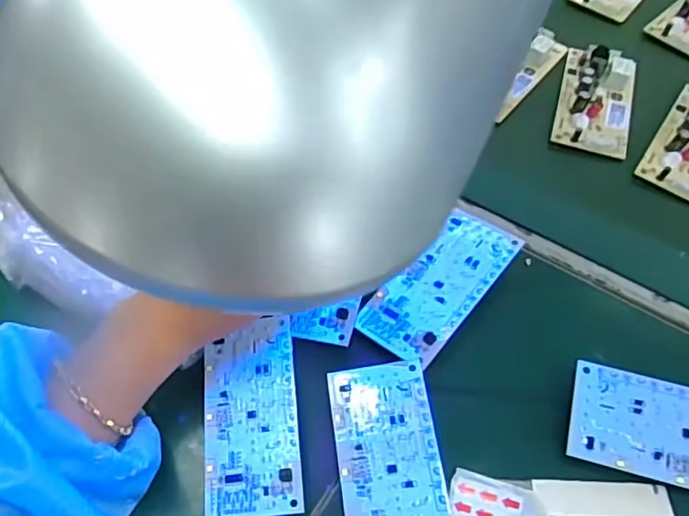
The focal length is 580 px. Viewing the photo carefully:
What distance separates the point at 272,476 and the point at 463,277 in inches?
6.71

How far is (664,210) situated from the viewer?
17.57 inches

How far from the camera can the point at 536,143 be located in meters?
0.470

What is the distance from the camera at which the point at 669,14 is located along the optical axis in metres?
0.540

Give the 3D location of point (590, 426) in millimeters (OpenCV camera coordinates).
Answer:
(134, 93, 330)

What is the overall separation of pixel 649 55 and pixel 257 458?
18.17 inches

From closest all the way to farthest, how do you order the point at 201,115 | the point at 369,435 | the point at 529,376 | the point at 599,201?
1. the point at 201,115
2. the point at 369,435
3. the point at 529,376
4. the point at 599,201

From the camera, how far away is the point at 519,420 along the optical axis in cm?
34.8

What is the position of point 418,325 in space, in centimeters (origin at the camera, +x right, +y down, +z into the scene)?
(4.5, 4.2, 36.3)

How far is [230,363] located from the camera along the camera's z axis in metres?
0.347

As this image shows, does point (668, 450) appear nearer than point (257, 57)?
No

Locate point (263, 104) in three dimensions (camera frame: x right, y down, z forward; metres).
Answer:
(-0.017, -0.031, 0.119)

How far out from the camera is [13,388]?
0.915 ft

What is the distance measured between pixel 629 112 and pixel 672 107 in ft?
0.118

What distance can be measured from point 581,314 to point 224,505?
0.986 feet

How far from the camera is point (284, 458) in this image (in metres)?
0.316

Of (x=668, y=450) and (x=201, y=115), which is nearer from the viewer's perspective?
(x=201, y=115)

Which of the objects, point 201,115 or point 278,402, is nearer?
point 201,115

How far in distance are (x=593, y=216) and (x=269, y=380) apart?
0.283 m

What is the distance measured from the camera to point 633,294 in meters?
0.395

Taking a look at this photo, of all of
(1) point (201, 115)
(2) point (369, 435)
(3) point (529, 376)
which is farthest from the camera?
(3) point (529, 376)

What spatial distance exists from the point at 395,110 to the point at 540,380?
29.5 cm

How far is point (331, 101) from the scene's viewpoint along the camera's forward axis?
126mm
